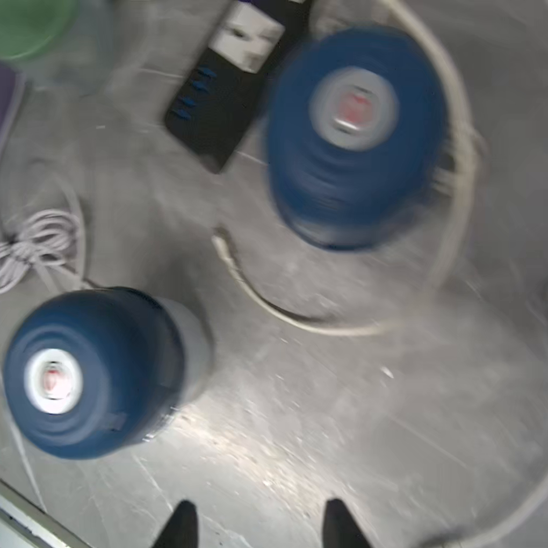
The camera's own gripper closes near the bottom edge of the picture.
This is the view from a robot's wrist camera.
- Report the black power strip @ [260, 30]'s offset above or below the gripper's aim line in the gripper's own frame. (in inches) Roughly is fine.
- 5 in up
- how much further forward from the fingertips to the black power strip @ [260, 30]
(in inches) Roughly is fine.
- 9 in
